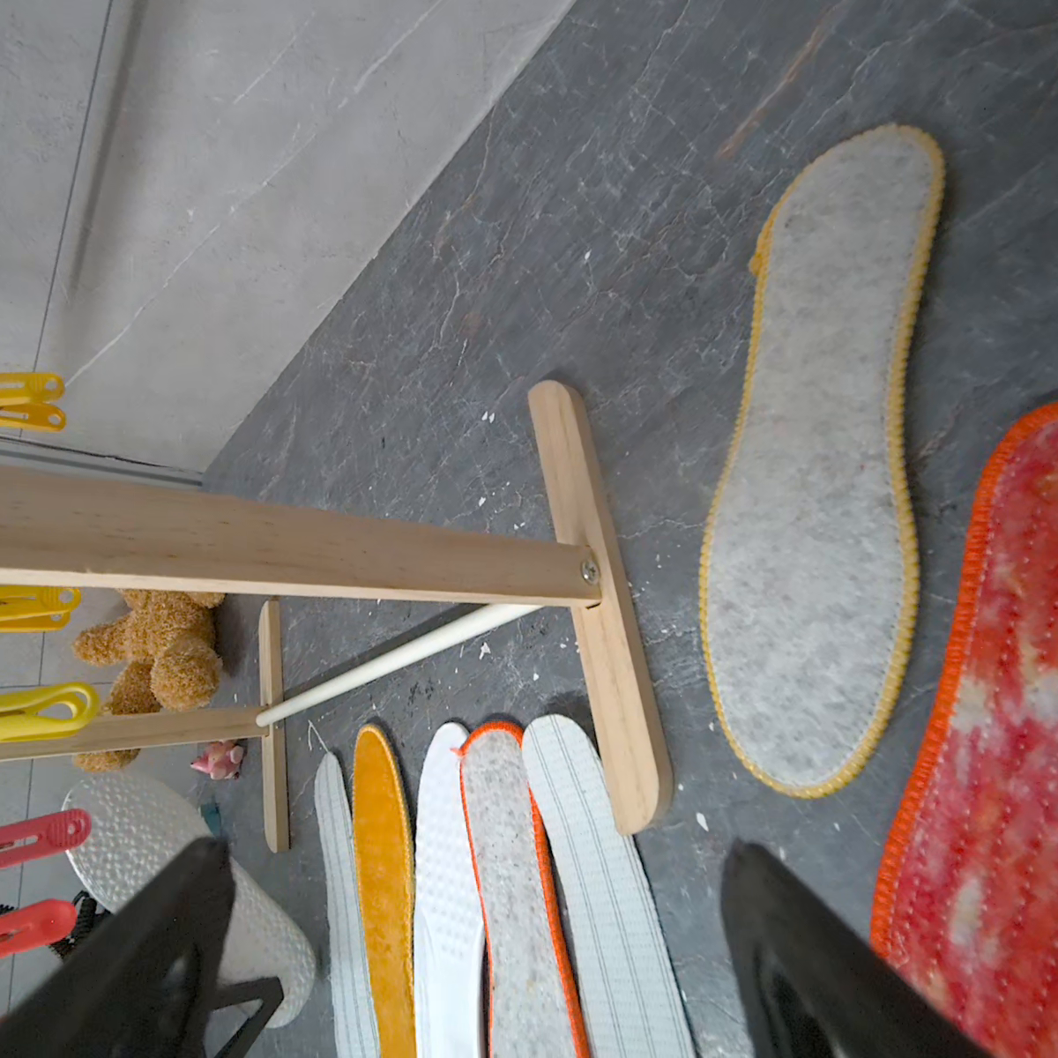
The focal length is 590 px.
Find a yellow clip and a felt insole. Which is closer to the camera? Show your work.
Yellow clip: at (6, 718), depth ≈ 20.0 cm
Felt insole: at (811, 563), depth ≈ 22.5 cm
Comparison: 20.0 < 22.5
Closer to the camera: yellow clip
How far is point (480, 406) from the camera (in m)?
0.40
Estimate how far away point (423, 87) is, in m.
0.43
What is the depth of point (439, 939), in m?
0.37
